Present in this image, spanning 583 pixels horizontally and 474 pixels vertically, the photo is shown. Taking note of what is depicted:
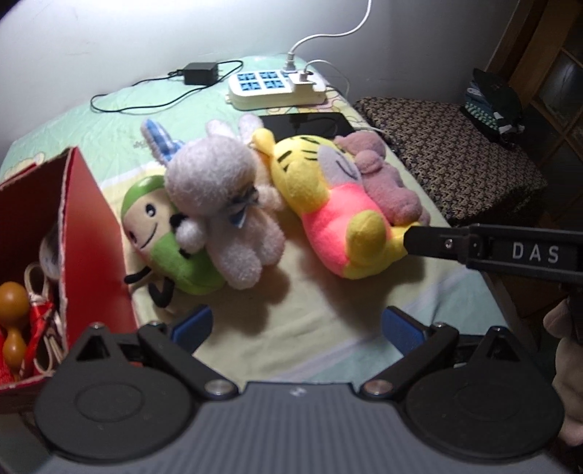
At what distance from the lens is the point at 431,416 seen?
45 mm

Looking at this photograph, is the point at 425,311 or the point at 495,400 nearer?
the point at 495,400

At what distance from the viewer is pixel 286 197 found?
0.818ft

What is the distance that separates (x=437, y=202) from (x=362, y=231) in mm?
468

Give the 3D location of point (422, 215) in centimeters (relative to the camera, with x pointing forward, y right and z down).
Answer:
(27.2, 13.1, -2.8)

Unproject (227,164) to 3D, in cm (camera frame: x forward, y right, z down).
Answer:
(18.0, -5.2, -5.4)

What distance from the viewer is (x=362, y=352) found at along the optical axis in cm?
24.1

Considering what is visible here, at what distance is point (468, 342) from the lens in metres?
0.08

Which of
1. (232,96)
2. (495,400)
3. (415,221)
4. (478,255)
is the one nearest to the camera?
(495,400)

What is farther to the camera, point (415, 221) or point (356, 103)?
point (356, 103)

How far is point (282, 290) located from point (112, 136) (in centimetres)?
38.4

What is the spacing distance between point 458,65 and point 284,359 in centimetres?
114.6

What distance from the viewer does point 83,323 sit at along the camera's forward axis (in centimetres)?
12.1

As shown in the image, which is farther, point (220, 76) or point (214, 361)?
point (220, 76)

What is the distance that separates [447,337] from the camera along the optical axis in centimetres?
8.2

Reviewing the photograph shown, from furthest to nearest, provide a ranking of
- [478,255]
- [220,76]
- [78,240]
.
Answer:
[220,76], [78,240], [478,255]

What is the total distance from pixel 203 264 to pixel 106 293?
89 millimetres

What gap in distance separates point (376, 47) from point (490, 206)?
1.797 feet

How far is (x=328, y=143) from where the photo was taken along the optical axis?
0.27 meters

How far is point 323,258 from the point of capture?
239 mm

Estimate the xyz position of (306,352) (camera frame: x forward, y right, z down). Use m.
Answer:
(0.235, 0.005, 0.101)

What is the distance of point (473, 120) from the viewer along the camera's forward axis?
2.617 feet
